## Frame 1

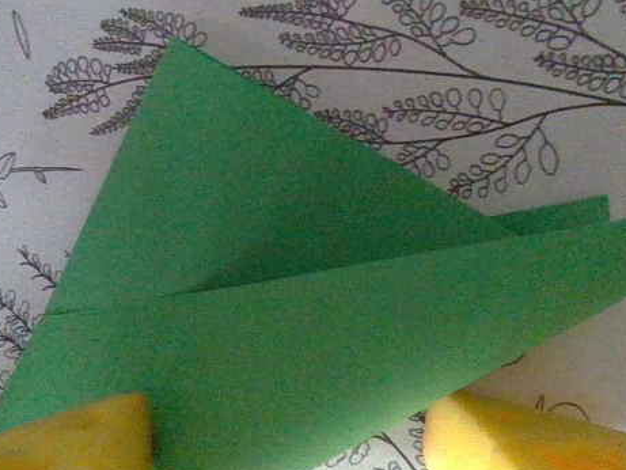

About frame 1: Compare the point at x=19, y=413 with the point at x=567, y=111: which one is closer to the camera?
The closer one is the point at x=567, y=111.
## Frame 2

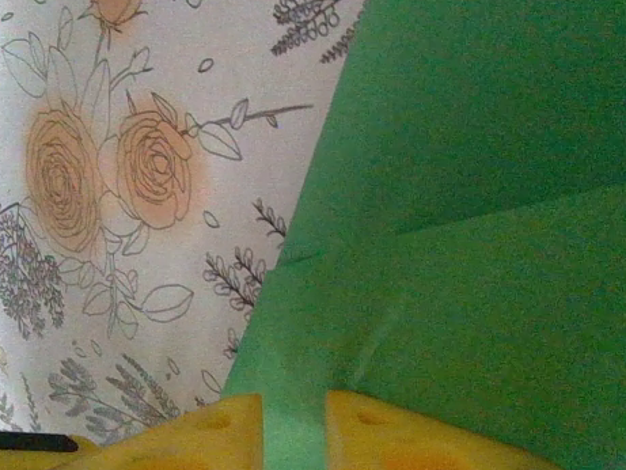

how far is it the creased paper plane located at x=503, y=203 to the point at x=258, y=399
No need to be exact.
Looks like 5 centimetres.
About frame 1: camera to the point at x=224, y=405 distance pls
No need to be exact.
That's 9 centimetres.
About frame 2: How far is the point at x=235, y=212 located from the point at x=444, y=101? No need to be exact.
Just about 5 centimetres.
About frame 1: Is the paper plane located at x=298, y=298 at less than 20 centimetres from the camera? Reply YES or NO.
YES
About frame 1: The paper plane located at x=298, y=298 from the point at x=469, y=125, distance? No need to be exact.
About 4 centimetres apart.
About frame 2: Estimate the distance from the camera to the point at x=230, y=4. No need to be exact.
Close to 9 centimetres.
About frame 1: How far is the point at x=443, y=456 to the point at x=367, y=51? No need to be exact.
My estimate is 7 centimetres.
